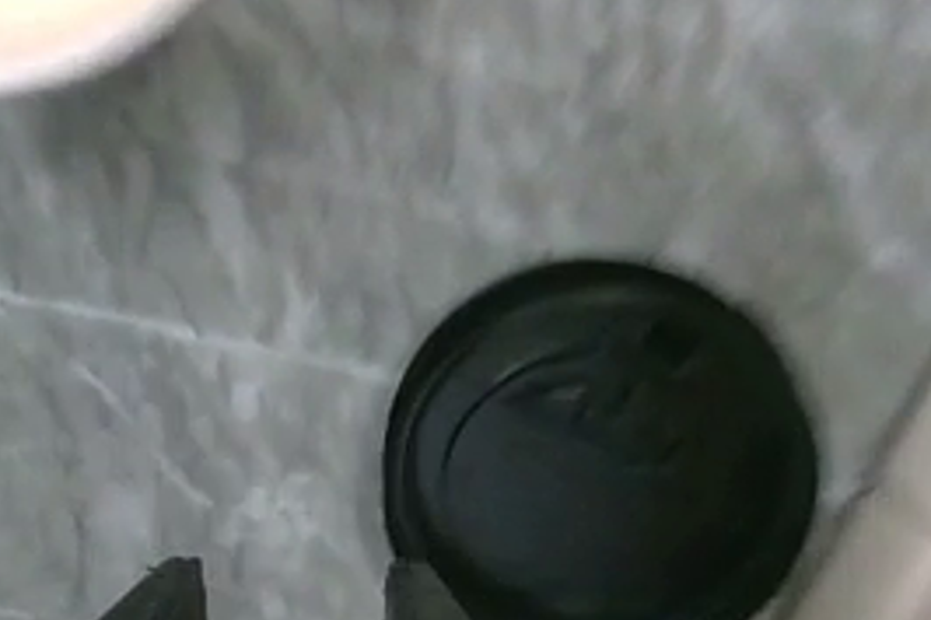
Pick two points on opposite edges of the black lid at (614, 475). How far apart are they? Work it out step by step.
Physical size ≈ 9.4 cm
Edge pixels: (449, 316), (754, 610)
Size in the image = √((754 - 449)² + (610 - 316)²) = 424 px
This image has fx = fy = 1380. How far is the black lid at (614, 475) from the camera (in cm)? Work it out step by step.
Depth = focal length · physical size / size in the image = 1380 · 9.4 / 424 = 30.6 cm
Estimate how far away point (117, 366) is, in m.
0.31
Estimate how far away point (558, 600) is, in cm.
31.2
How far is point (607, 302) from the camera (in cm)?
28.9
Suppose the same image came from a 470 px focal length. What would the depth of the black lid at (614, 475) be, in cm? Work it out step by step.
Depth = focal length · physical size / size in the image = 470 · 9.4 / 424 = 10.4 cm
